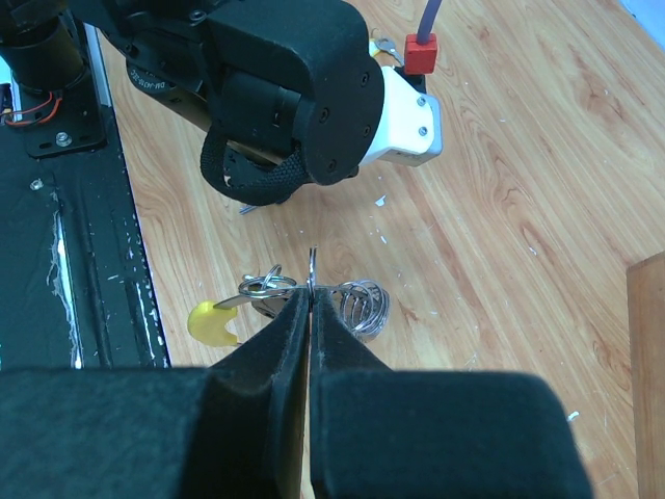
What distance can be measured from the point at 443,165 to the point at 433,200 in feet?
0.152

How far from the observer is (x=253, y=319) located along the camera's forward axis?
1.138ft

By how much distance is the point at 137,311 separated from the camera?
0.339 m

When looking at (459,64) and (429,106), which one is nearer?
(429,106)

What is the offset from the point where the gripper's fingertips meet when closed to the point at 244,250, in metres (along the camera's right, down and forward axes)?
(-0.071, -0.017, 0.222)

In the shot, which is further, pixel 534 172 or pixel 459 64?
pixel 459 64

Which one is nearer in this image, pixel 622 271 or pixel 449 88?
pixel 622 271

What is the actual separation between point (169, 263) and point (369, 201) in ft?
0.648

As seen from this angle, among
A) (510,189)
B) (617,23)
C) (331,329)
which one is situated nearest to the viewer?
(331,329)

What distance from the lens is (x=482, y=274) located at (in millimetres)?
386

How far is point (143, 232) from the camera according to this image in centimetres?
36.8

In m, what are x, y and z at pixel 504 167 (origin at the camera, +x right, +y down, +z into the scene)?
(0.192, -0.087, 0.442)

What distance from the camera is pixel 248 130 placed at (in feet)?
0.567

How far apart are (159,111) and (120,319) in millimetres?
222

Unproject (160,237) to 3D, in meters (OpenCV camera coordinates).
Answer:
(-0.154, -0.009, 0.367)

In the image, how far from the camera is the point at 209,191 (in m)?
0.391

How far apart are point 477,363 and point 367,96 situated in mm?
267

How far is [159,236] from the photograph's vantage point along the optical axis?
0.368 meters

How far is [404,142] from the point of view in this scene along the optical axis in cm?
23.8

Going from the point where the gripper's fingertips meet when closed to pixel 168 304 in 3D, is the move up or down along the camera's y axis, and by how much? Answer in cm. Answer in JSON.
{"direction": "down", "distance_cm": 2.9}

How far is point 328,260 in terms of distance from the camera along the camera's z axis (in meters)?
0.376

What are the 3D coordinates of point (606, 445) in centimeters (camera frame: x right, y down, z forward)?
(23.1, 16.6, 33.4)

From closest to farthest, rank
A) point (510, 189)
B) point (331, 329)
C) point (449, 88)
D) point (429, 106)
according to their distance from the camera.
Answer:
1. point (331, 329)
2. point (429, 106)
3. point (510, 189)
4. point (449, 88)

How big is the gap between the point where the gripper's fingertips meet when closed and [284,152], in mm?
62

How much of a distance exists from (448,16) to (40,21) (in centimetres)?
46.5

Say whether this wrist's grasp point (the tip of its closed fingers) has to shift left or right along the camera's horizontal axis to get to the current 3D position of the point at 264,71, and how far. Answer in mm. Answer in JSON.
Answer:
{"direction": "left", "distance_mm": 18}

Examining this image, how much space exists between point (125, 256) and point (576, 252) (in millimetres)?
435
